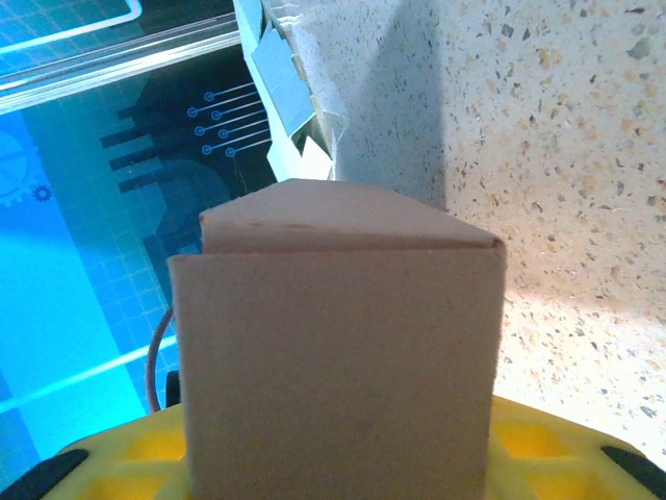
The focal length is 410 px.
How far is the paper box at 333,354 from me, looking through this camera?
Somewhere near 0.054 m.
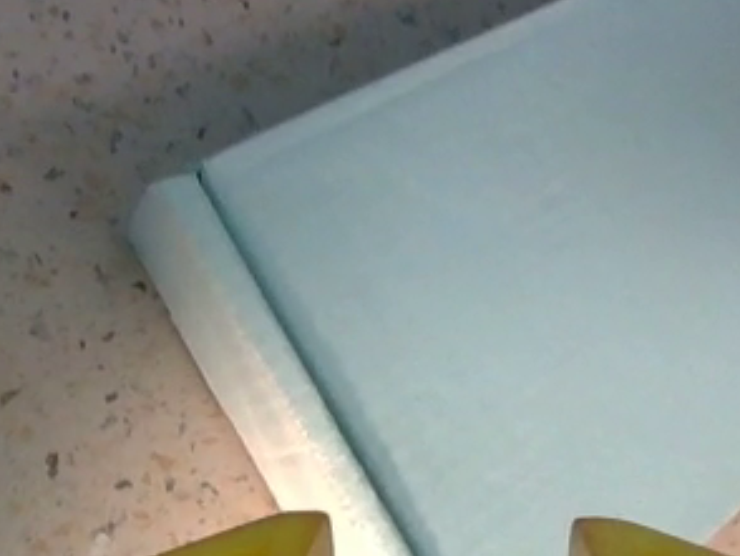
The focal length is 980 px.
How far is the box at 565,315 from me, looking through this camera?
Somewhere near 0.176 m.
